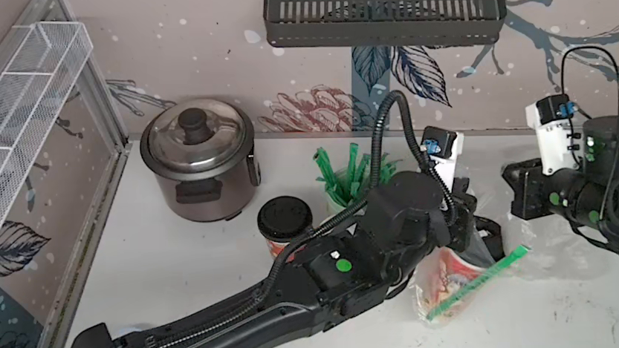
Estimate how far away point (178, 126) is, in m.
0.97
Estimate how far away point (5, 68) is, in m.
0.83
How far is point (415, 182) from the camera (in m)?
0.54
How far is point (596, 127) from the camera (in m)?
0.56
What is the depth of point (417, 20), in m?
1.07
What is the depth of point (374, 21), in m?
1.07
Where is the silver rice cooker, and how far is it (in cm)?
(201, 160), 93.8 cm
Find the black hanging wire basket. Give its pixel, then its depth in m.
(394, 5), 1.081 m
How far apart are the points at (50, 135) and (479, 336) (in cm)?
76.0
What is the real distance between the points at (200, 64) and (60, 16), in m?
0.27
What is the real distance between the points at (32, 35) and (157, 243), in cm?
43.1
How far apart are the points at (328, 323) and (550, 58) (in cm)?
85.5
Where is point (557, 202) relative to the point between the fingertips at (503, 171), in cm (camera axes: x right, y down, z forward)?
2.9, 3.7, -12.1
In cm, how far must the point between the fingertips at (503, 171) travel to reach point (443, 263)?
15.5
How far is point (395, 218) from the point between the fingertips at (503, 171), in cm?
30.5
